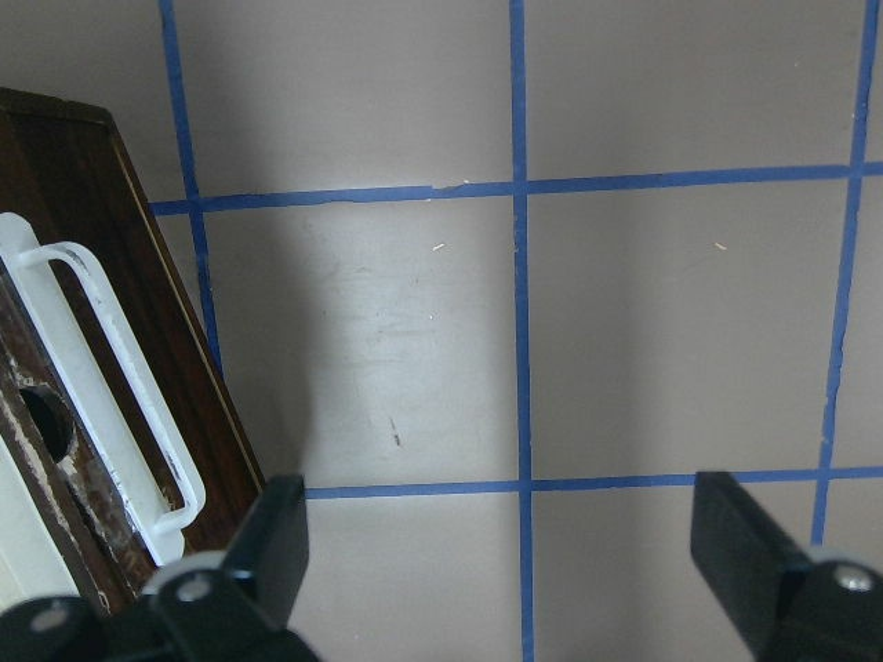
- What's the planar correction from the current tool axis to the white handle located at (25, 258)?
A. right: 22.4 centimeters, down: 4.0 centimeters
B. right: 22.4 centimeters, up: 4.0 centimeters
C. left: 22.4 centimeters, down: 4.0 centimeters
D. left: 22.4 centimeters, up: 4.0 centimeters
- D. left: 22.4 centimeters, up: 4.0 centimeters
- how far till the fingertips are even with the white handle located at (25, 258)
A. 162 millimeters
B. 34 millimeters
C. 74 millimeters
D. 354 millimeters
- A. 162 millimeters
